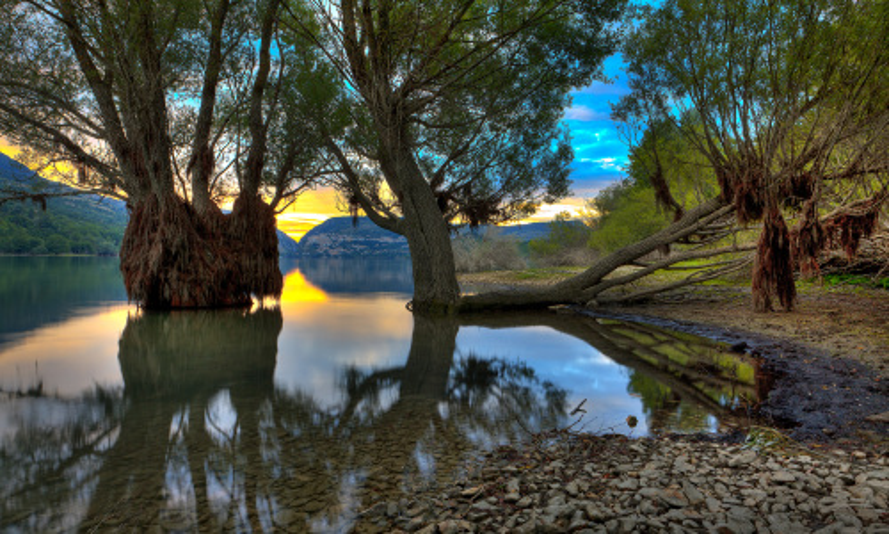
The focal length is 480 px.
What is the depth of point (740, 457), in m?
4.086
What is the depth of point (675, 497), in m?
3.361
